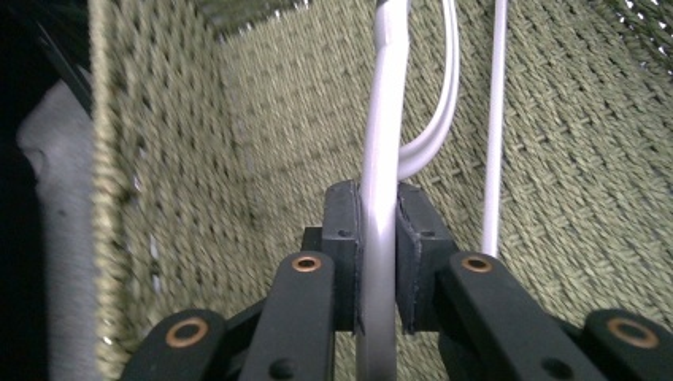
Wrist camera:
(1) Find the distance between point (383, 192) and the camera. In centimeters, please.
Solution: 9.6
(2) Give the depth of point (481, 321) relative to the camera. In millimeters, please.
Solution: 57
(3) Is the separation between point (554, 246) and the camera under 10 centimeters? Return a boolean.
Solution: false
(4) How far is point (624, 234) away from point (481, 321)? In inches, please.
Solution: 6.6
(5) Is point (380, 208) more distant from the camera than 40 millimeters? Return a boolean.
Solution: true
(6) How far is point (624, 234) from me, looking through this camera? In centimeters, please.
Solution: 17.2
